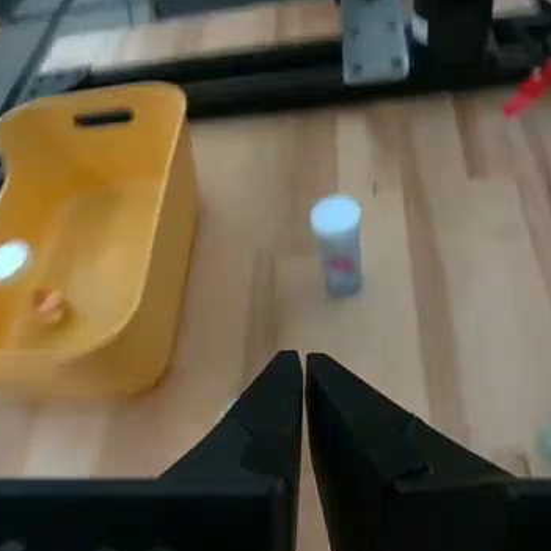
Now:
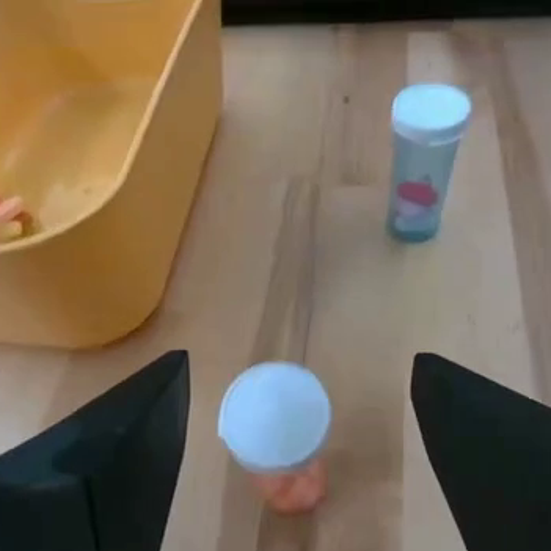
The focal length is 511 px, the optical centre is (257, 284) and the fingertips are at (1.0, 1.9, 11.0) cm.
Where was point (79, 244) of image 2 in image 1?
[119, 344]
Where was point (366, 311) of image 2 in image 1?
[314, 349]
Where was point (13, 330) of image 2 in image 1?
[74, 394]
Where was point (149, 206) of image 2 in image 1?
[157, 304]
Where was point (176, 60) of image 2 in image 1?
[167, 185]
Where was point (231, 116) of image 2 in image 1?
[206, 203]
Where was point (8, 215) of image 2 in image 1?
[53, 306]
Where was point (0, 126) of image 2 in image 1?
[33, 233]
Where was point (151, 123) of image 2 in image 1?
[155, 240]
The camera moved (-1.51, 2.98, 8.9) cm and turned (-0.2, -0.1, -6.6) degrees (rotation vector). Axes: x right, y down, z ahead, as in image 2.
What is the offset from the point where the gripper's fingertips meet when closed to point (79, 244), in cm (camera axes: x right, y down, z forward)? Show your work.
In image 1: (119, 344)
Lens distortion: small
Without the rotation = (119, 344) rotated by (0.2, 0.1, 6.6) degrees = (114, 326)
Parallax in y = 326 - 244 = 82 px
Pixels from centre = 326 - 284 = 42 px
Depth = (focal length × move down - pixels from centre × move ahead) / parallax = (511 × 2.98 - 42 × 8.9) / 82 = (1522.78 - 373.8) / 82 = 1148.98 / 82 = 14.0 cm
Right of the camera = (x - centre x) × depth / focal length = (79 - 257) × 14.0 / 511 = -4.9 cm
Down from the camera = (y - centre y) × depth / focal length = (244 - 284) × 14.0 / 511 = -1.1 cm
From the fingertips = (right, down, depth) - fingertips = (-4.9, -1.1, 14.0) - (1.0, 1.9, 11.0) = (-5.9, -3.0, 3.0) cm
Is that point where the fingertips would close? no
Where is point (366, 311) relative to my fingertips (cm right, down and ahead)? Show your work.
In image 1: (314, 349)
Lens distortion: small
Without the rotation = (314, 349) rotated by (0.2, 0.1, 6.6) degrees = (307, 353)
Parallax in x = 307 - 366 = -59 px
Pixels from centre = 307 - 257 = 50 px
Depth = (focal length × move right - pixels from centre × move ahead) / parallax = (511 × (-1.51) - 50 × 8.9) / (-59) = (-771.61 - 445) / (-59) = -1216.61 / (-59) = 20.6 cm
Right of the camera = (x - centre x) × depth / focal length = (366 - 257) × 20.6 / 511 = 4.4 cm
Down from the camera = (y - centre y) × depth / focal length = (311 - 284) × 20.6 / 511 = 1.1 cm
From the fingertips = (right, down, depth) - fingertips = (4.4, 1.1, 20.6) - (1.0, 1.9, 11.0) = (3.4, -0.8, 9.6) cm
Is that point where the fingertips would close? no
